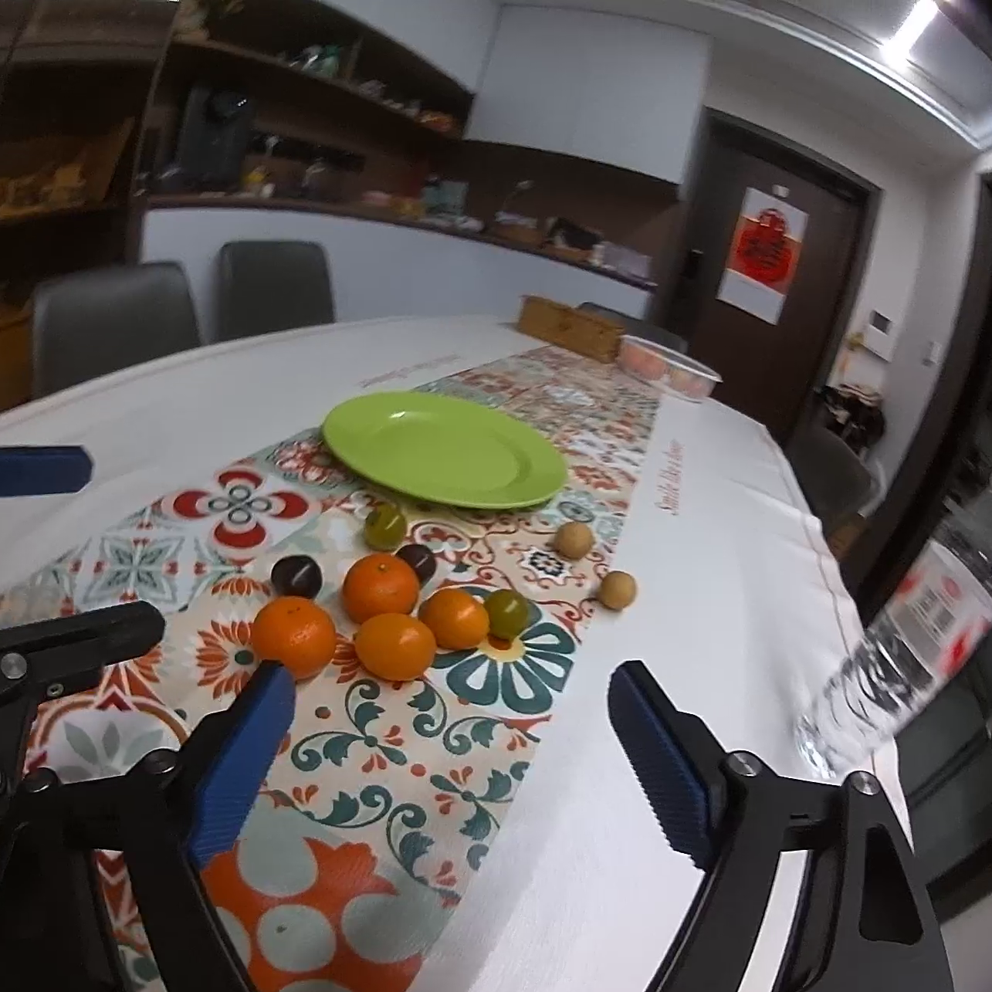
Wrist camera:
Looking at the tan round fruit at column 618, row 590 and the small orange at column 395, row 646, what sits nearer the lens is the small orange.
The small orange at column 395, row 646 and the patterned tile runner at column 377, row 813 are 77 mm apart.
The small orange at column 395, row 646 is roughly 37 mm across.
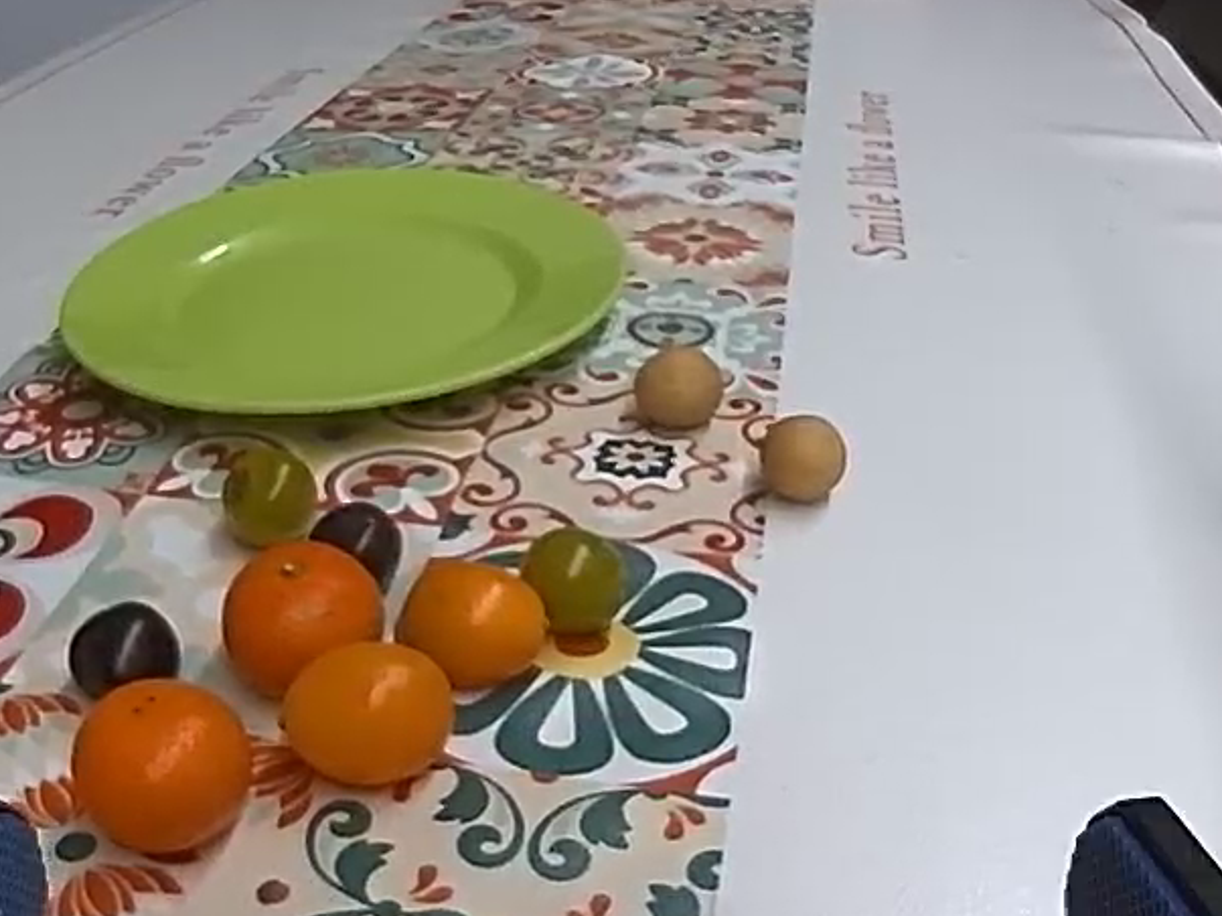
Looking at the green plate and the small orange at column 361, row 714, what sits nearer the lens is the small orange.
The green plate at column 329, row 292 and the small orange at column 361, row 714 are 259 mm apart.
